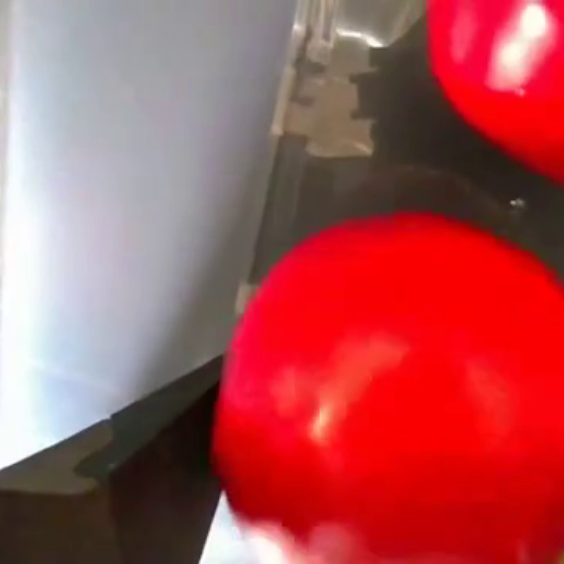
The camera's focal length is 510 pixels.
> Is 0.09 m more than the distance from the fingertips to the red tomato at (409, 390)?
Yep.
